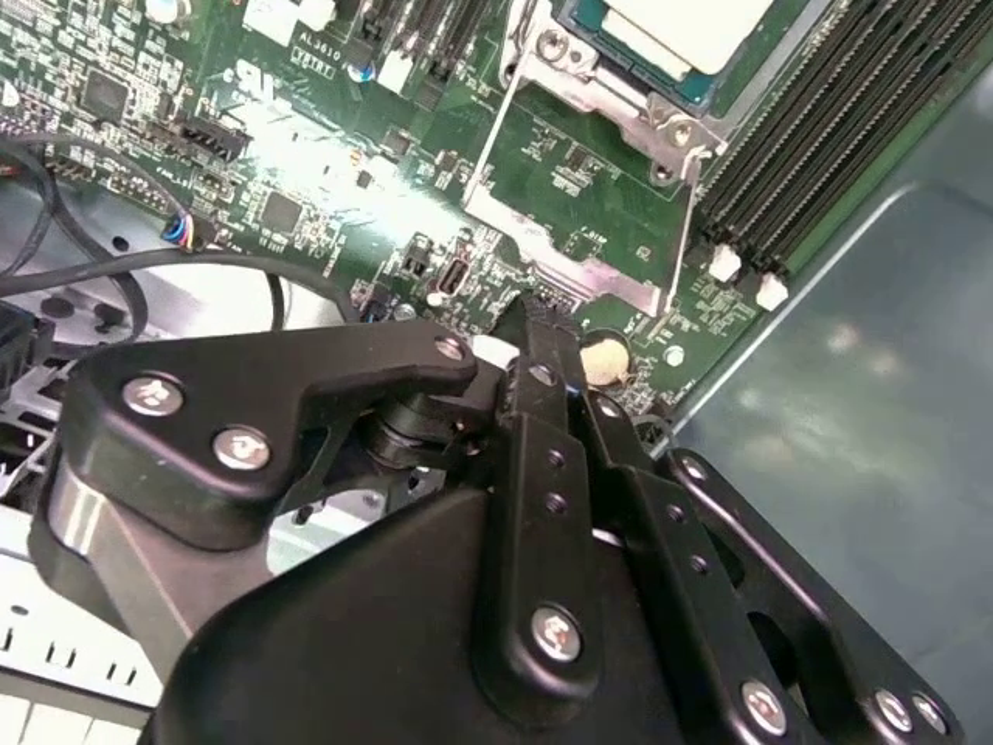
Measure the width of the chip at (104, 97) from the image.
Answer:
1.3 centimetres.
